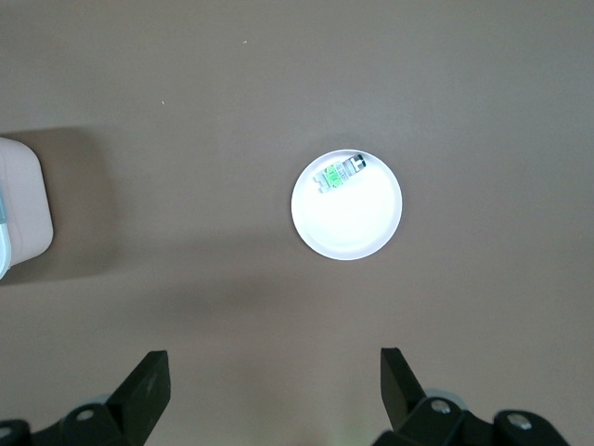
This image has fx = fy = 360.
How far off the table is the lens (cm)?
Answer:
61.9cm
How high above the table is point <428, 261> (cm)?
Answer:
0.0cm
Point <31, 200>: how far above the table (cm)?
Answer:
6.2cm
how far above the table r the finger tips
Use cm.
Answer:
46.5cm
